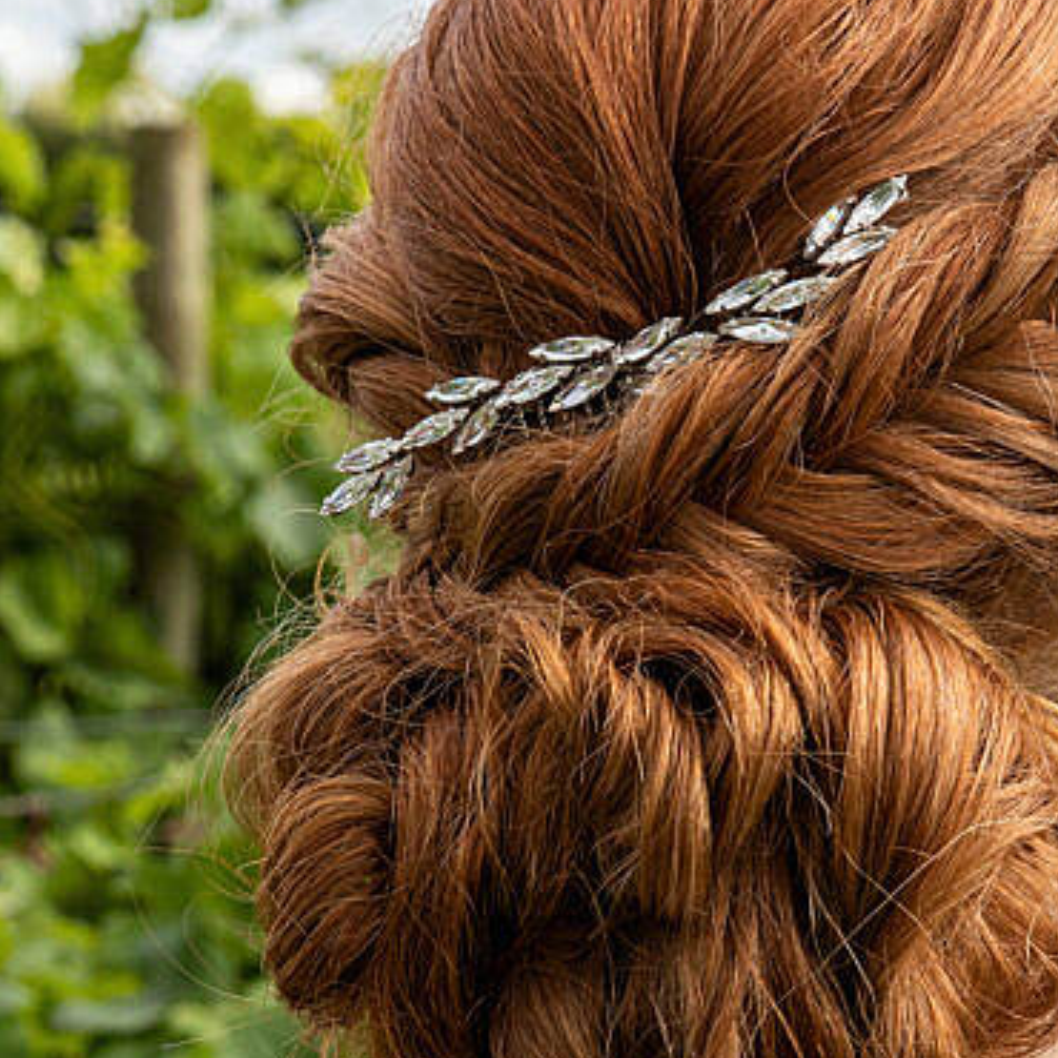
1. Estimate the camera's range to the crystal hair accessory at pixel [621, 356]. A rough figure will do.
I'd say 66 centimetres.
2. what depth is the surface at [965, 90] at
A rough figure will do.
Roughly 65 centimetres.
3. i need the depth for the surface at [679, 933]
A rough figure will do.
The surface at [679, 933] sits about 63 centimetres away.
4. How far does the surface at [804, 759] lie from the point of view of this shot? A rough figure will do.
Roughly 64 centimetres from the viewpoint.
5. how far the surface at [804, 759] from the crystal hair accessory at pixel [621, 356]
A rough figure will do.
Approximately 8 centimetres.
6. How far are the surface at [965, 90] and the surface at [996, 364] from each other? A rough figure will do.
Roughly 5 centimetres.
